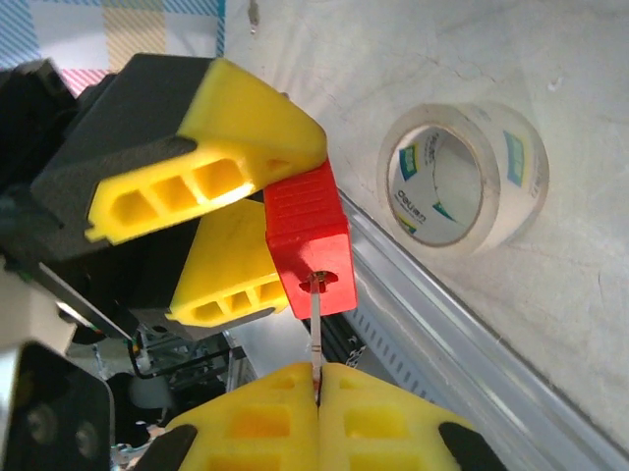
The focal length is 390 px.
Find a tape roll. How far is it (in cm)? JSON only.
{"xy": [464, 167], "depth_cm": 27.7}
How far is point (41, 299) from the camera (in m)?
0.124
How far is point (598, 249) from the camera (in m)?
0.214
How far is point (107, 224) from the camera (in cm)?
10.0
